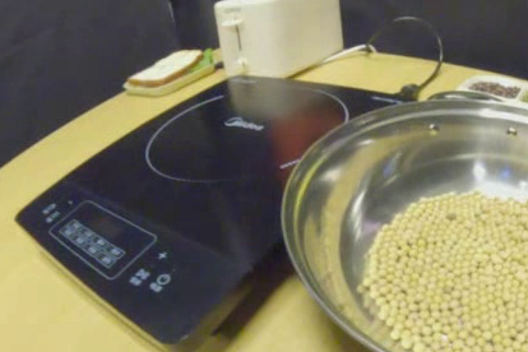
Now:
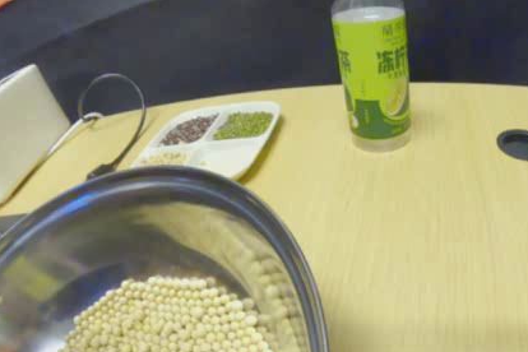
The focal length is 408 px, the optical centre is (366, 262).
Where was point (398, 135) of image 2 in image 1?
out of view
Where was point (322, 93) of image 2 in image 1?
out of view
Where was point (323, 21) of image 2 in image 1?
out of view
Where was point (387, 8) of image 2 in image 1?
out of view
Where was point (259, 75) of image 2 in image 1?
out of view
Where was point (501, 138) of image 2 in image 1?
out of view
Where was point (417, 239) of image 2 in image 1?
out of view
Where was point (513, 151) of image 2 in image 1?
out of view
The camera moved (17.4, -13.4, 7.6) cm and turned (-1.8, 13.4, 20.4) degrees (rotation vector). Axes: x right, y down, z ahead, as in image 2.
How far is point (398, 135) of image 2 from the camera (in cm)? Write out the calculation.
Same point in image 1: out of view, so can't triangulate
Estimated depth ≈ 38.4 cm
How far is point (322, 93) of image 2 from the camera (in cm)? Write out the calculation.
Same point in image 1: out of view, so can't triangulate
Estimated depth ≈ 50.2 cm
